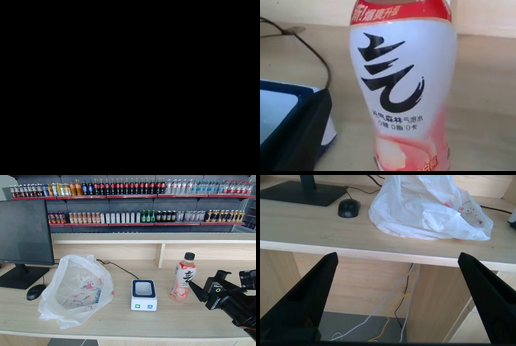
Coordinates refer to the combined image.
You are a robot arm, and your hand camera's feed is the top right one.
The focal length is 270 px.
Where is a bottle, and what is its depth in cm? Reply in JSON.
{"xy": [401, 82], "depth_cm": 15.3}
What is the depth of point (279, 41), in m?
0.491
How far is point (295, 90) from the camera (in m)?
0.266
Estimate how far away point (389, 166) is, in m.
0.206
